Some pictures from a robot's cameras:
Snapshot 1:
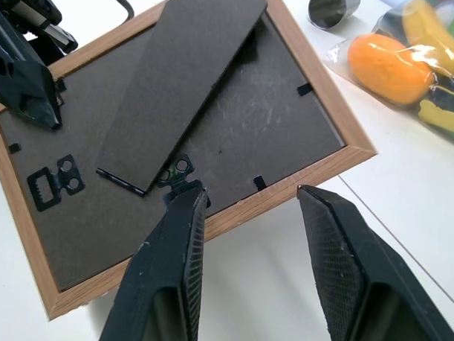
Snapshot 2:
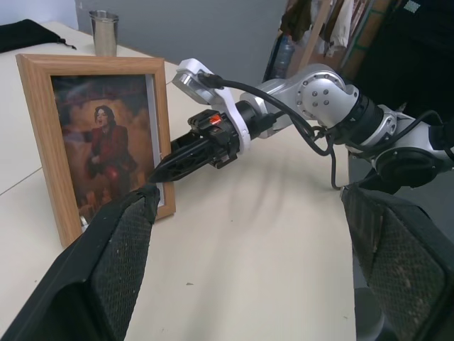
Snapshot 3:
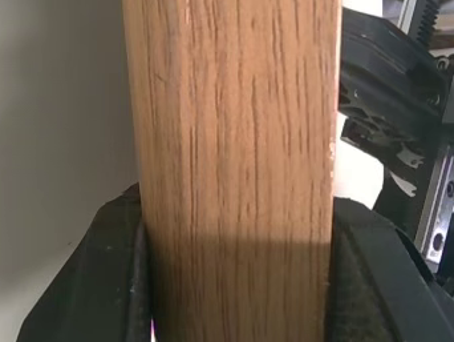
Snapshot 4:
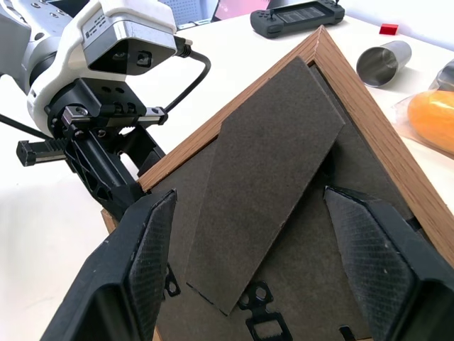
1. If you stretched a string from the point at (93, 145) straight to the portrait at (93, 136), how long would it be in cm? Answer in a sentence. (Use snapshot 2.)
I'd say 0.8 centimeters.
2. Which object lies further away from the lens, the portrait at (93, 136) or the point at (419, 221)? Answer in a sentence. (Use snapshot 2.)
The farther one is the portrait at (93, 136).
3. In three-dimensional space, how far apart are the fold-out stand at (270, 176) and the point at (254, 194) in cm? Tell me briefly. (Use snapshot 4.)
About 1.0 centimeters.
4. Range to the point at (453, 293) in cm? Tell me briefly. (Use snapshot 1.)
Somewhere near 22.4 centimeters.
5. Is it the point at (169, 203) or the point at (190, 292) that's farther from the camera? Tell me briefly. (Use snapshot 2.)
the point at (169, 203)
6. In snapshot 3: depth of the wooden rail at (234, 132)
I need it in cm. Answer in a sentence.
It's roughly 6.9 centimeters from the lens.
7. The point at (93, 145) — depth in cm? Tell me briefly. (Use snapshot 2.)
23.7 centimeters from the camera.
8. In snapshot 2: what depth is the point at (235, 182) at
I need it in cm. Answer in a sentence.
Its depth is about 39.1 centimeters.
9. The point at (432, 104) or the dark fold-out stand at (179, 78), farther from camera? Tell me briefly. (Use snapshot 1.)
The point at (432, 104), by depth.
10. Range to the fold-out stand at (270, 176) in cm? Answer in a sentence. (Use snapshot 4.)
The camera is 11.2 centimeters from the fold-out stand at (270, 176).
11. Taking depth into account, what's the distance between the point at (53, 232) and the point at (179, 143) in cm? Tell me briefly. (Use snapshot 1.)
Straight line: 7.6 centimeters.
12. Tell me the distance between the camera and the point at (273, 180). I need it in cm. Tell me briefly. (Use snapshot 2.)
41.4 centimeters, roughly.
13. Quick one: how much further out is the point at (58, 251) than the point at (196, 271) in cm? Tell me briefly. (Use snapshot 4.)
Roughly 13.9 centimeters.
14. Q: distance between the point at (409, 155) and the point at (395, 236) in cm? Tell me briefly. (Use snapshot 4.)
Roughly 4.7 centimeters in a straight line.
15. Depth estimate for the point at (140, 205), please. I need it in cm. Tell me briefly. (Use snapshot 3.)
Depth: 8.2 centimeters.
